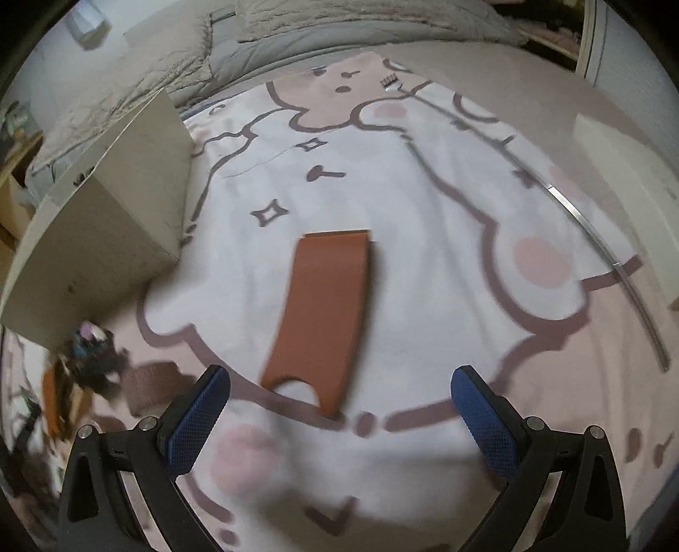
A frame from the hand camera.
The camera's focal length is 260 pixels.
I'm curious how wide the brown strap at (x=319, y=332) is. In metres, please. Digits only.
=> 0.046
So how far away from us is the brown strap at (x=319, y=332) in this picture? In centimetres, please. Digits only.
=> 14.1
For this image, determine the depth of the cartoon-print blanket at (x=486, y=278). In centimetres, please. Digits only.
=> 14.8
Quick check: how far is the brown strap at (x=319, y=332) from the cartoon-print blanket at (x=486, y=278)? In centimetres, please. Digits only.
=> 10.9
